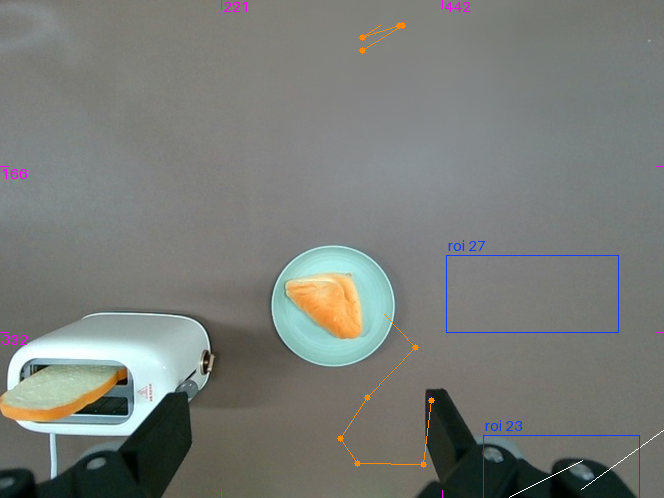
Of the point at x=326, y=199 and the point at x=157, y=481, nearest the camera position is the point at x=157, y=481.
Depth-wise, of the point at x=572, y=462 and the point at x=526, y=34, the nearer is the point at x=572, y=462.
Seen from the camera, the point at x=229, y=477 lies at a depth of 27.6 in.
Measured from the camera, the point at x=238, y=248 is 26.2 in away.
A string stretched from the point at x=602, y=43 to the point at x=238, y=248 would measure 26.6 in.
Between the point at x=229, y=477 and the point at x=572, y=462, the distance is 28.9 in.
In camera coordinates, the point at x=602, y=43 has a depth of 25.0 in.
